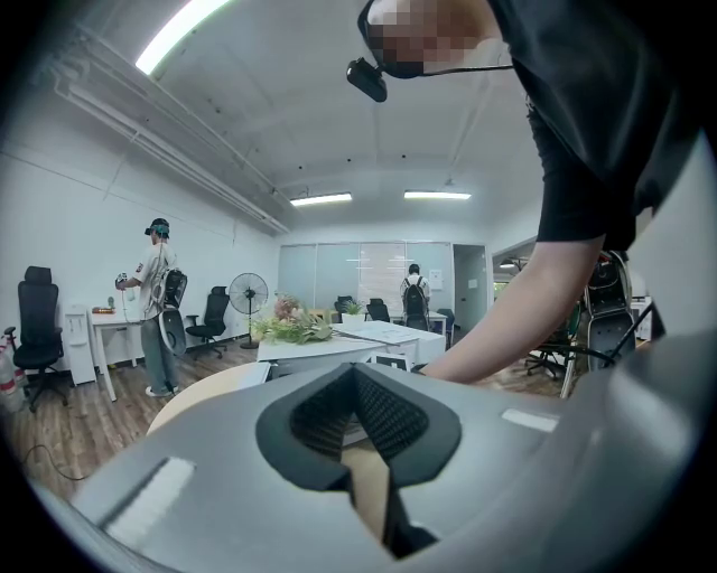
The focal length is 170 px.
For this image, determine the depth of point (453, 279). Use meters. Answer in JSON.
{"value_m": 3.81}

From where the camera stands, is point (307, 226) or point (211, 283) closer? Answer in JSON.
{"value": "point (211, 283)"}

Checking: how far is point (245, 210) from my camera right now (meters)? Answer in JSON.
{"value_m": 3.23}

